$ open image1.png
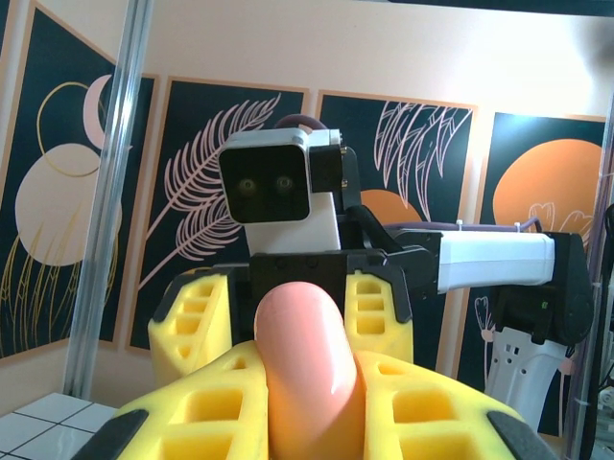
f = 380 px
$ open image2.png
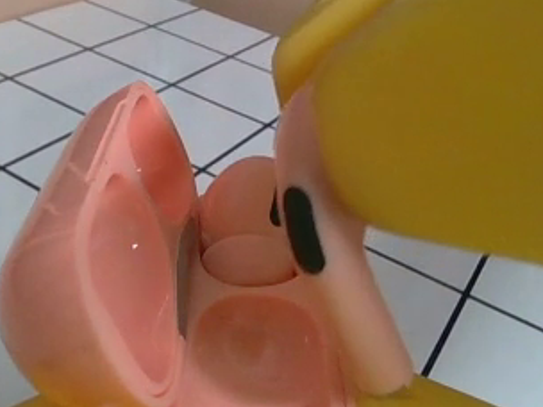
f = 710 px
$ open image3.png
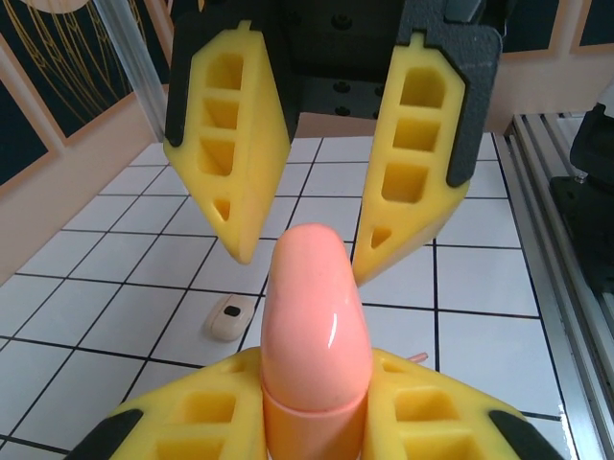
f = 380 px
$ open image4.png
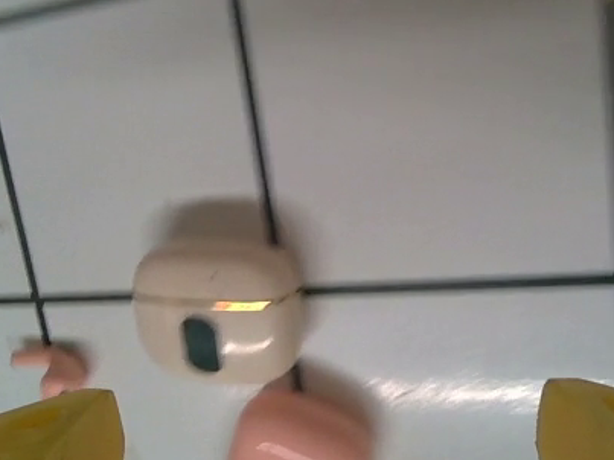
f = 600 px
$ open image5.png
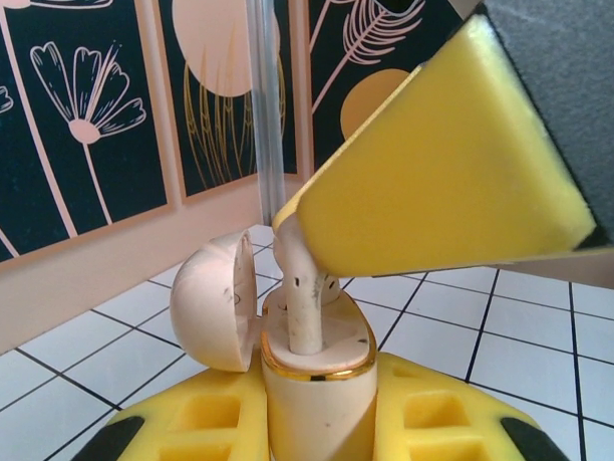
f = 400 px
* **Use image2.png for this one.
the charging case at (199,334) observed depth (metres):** 0.083
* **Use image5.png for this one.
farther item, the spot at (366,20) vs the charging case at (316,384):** spot at (366,20)
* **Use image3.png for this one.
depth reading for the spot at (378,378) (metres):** 0.074
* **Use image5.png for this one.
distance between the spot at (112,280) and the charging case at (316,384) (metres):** 0.613
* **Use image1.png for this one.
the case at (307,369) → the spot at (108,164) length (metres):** 0.909
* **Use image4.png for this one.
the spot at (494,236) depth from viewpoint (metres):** 0.168
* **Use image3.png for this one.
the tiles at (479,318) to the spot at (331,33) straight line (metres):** 0.348
